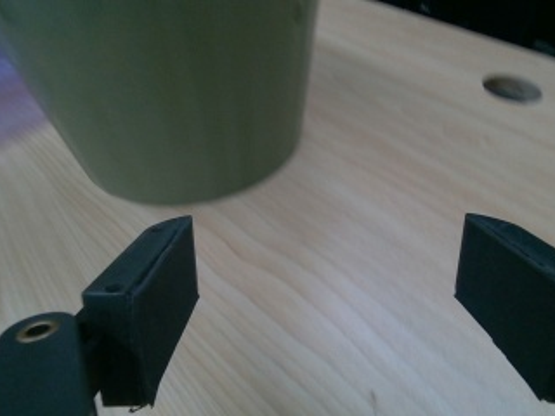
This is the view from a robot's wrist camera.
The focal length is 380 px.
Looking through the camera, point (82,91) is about 0.174 meters away.
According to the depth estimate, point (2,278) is 0.203 meters from the camera.
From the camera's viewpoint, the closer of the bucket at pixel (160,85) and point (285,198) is the bucket at pixel (160,85).
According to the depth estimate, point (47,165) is 0.265 meters from the camera.
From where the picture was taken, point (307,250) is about 0.208 meters away.
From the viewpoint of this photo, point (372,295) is 0.188 meters away.
